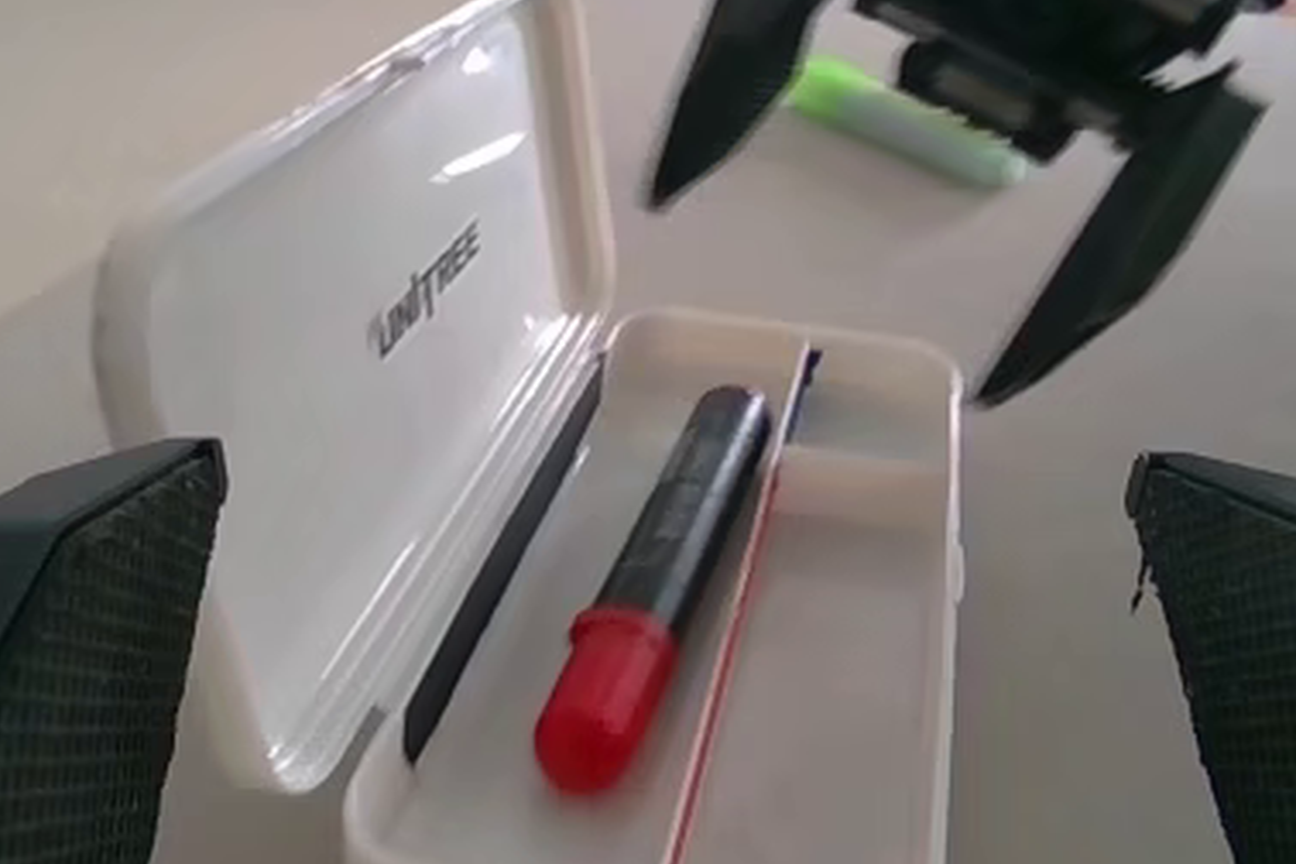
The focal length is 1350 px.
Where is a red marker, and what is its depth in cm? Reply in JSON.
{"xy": [625, 660], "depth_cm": 24.4}
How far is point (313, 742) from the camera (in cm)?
20.3
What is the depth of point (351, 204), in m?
0.22
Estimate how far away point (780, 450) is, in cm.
32.3
